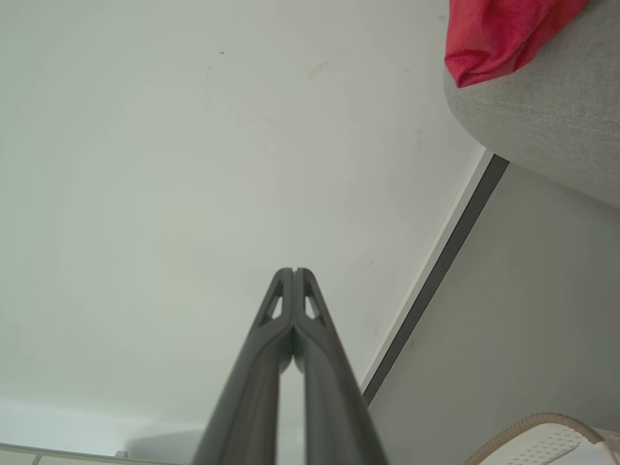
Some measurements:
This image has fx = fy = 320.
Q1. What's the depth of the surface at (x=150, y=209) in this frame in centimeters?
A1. 59 centimetres

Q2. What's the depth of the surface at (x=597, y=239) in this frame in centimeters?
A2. 44 centimetres

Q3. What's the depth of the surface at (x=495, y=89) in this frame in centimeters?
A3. 26 centimetres

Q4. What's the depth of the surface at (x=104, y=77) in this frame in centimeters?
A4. 48 centimetres

